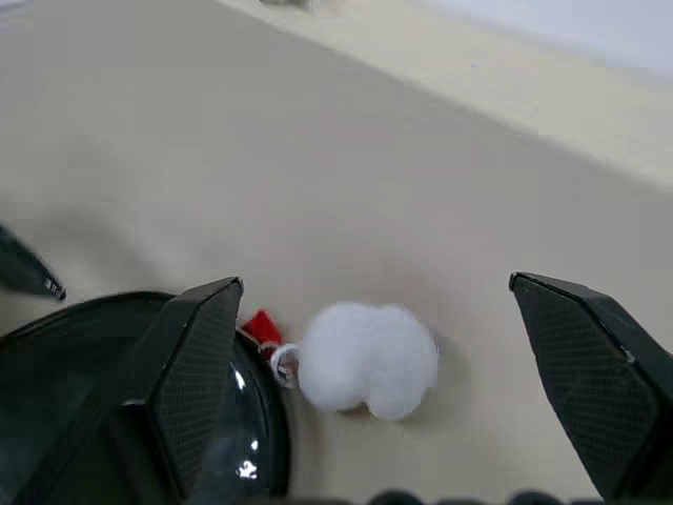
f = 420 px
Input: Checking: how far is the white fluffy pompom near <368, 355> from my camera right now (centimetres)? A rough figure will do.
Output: 19 cm
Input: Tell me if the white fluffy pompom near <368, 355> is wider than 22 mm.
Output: yep
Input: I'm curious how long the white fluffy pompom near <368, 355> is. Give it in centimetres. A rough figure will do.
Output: 6 cm
